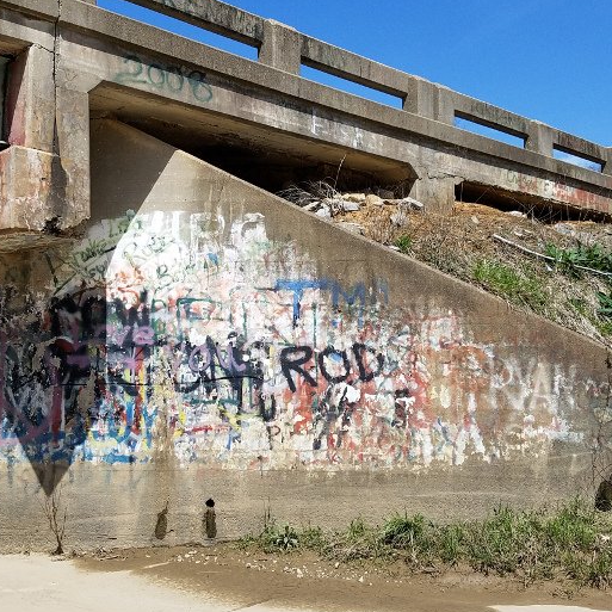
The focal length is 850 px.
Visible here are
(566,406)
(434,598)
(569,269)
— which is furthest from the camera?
(569,269)

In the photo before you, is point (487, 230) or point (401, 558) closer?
point (401, 558)

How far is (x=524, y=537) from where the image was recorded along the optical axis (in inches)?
289

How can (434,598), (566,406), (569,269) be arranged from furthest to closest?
(569,269) > (566,406) > (434,598)

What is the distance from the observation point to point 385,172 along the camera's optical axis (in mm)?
11326

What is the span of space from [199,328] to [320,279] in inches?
48.8

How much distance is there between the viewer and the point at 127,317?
801cm

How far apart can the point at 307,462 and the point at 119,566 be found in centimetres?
191

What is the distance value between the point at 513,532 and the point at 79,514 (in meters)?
3.86

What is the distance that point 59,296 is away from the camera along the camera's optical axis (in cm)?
793

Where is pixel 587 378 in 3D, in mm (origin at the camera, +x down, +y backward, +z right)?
(675, -8028, 2613)

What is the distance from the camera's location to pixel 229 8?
9014 mm

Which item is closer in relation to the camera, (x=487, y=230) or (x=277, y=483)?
(x=277, y=483)

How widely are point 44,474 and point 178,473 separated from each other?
122 centimetres

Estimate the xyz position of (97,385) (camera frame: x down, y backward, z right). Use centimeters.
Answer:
(74, -788, -194)

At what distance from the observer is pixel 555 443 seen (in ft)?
26.2

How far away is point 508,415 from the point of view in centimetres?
798

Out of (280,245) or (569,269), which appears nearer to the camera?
(280,245)

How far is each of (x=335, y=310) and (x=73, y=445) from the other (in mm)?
2741

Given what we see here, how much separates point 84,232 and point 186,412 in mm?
1933

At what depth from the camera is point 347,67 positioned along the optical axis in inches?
411

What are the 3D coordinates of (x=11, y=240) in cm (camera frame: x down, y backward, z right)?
(-56, -723, -253)

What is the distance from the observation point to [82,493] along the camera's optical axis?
7.75 metres
